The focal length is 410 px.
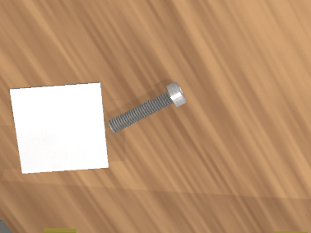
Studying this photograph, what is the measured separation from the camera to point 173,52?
215 mm

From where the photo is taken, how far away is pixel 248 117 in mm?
227

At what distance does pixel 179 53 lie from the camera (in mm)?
215

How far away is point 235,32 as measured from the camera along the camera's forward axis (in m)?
0.213

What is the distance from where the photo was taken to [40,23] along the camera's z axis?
20.8cm

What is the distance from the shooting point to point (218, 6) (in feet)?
0.684

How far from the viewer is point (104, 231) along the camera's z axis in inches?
9.64
